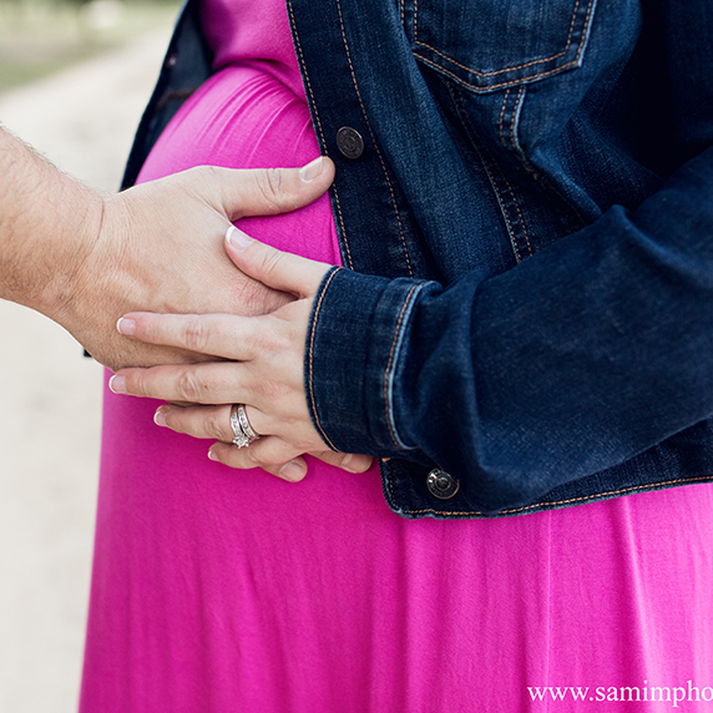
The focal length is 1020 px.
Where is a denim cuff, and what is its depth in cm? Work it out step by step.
Location: (359, 360)
Edges: (357, 453), (362, 276)
Size in the image = √((362 - 357)² + (453 - 276)²) = 177 px
True size ≈ 10.0 cm
Depth = focal length × true size / size in the image = 1020 × 10.0 / 177 = 57.6 cm
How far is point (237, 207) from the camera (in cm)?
64.9
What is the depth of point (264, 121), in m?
0.699
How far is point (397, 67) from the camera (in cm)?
60.6
